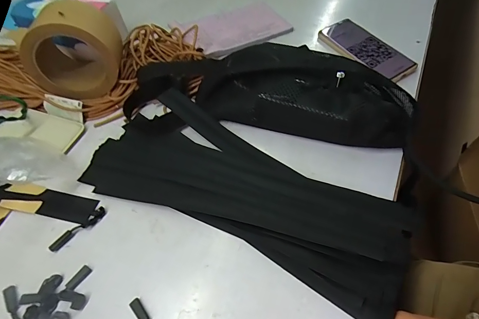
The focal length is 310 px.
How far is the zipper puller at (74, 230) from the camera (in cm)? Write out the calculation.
Endpoints: (49, 250), (106, 209)
Physical span ≈ 7.4 cm
Apparent span = √((106 − 49)² + (250 − 209)²) = 70 px
Depth = focal length × physical span / apparent span = 310 × 7.4 / 70 = 32.8 cm
